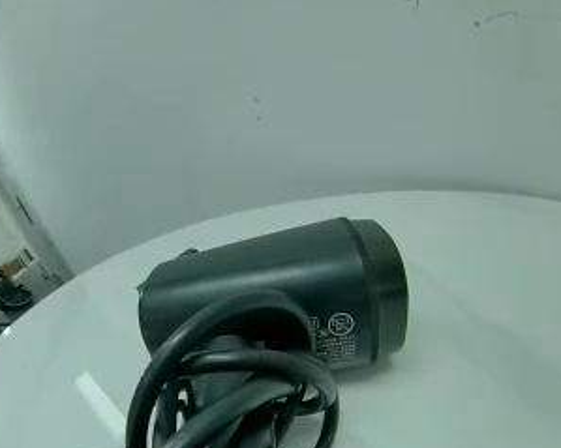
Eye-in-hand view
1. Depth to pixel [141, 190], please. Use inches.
30.2
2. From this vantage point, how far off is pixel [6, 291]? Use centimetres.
257.4
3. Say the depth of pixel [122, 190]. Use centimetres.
82.8
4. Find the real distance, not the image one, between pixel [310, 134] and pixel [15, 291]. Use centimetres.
417.3
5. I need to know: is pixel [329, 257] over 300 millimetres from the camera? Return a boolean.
false
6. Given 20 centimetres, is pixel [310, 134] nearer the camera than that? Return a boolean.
false
